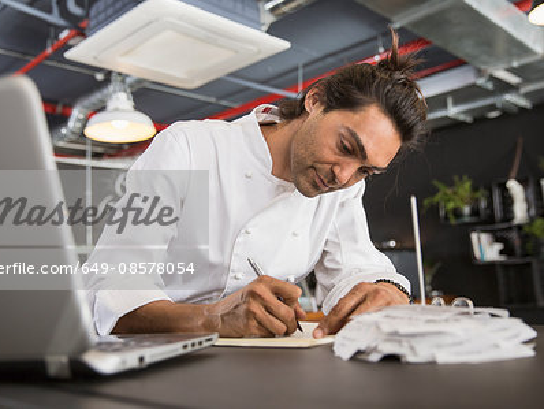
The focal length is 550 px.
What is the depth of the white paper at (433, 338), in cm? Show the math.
Endpoints: (334, 337), (536, 337)
True size ≈ 25.1 cm
Apparent size = 536 - 334 = 202 px
Distance from the camera = focal length × true size / apparent size = 550 × 25.1 / 202 = 68.3 cm
